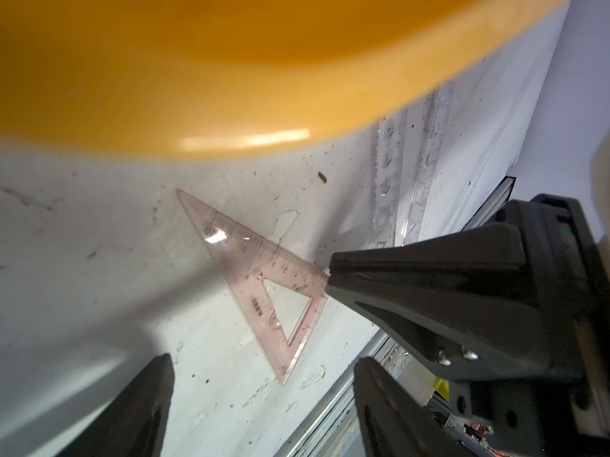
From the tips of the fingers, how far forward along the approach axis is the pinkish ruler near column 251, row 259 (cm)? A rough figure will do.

3 cm from the fingertips.

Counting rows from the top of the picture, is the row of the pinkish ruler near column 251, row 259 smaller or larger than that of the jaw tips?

The row number is smaller for the pinkish ruler near column 251, row 259.

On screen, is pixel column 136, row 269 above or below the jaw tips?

In the photo, pixel column 136, row 269 is above the jaw tips.

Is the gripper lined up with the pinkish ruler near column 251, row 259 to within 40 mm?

Yes.

